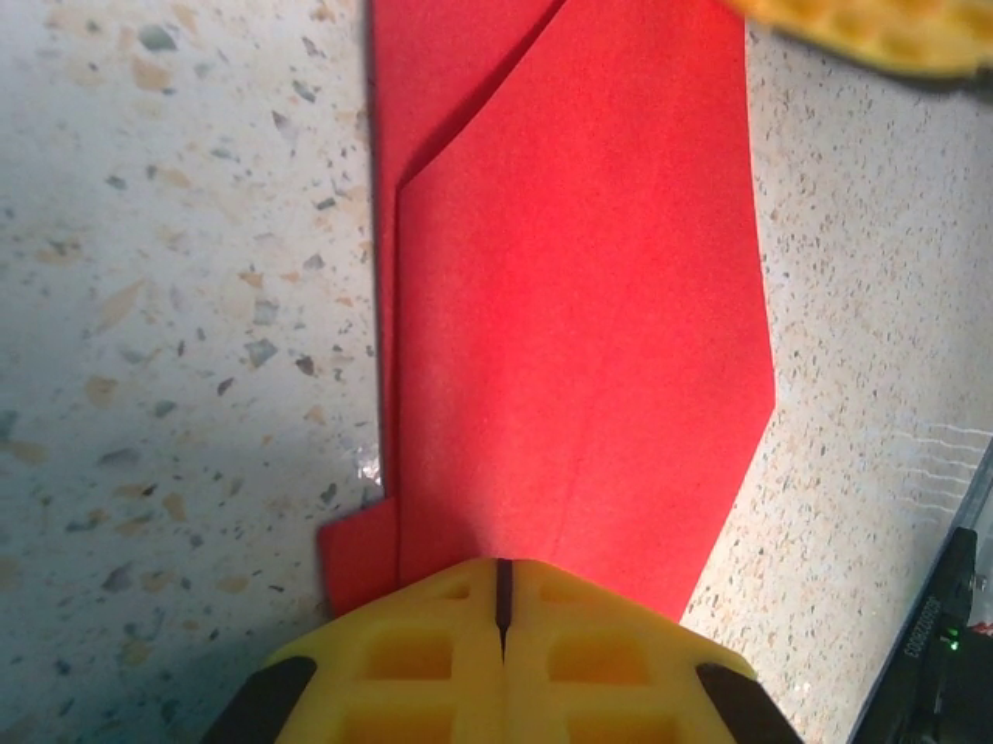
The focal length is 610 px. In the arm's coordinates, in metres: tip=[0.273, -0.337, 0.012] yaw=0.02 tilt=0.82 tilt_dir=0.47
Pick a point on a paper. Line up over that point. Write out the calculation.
Paper: pixel (590, 310)
Spot straight below the gripper: (486, 583)
Offset right in the image ≈ 0.025 m
Offset up in the image ≈ 0.043 m
Image right, in the arm's axes = (cos(yaw), sin(yaw)) = (cos(0.02), sin(0.02)) = (1.000, 0.020)
Image up, in the arm's axes = (-sin(yaw), cos(yaw)) = (-0.020, 1.000)
Move = offset right × image right + offset up × image up = 0.025 × (1.000, 0.020) + 0.043 × (-0.020, 1.000) = (0.024, 0.043) m
New position = tip + move = (0.273, -0.337) + (0.024, 0.043) = (0.297, -0.294) m
Length of the move = √(0.024² + 0.043²) = 0.049 m
Lined up to begin with (within 0.02 m)? 0.049 ≥ 0.02, so no
